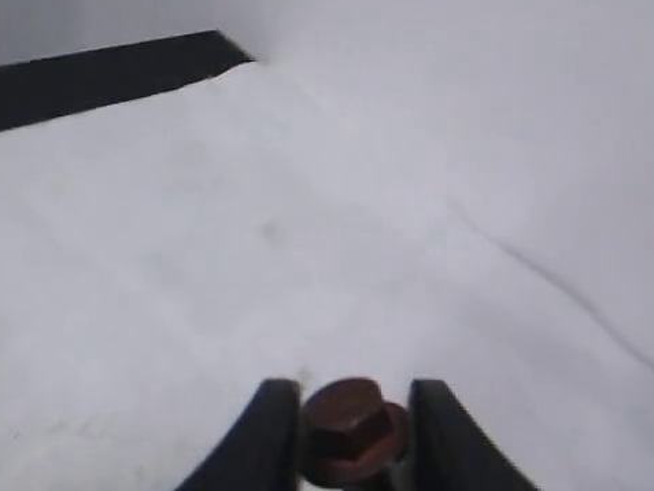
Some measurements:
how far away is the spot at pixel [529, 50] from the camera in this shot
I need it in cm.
58.2 centimeters
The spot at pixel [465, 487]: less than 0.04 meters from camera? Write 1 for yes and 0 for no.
0
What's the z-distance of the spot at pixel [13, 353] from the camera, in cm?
39.9 centimeters
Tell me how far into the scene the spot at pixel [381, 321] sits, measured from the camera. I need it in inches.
21.8 inches
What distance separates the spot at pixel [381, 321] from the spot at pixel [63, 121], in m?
0.305 meters
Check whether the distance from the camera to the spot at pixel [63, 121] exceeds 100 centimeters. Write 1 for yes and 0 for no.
0
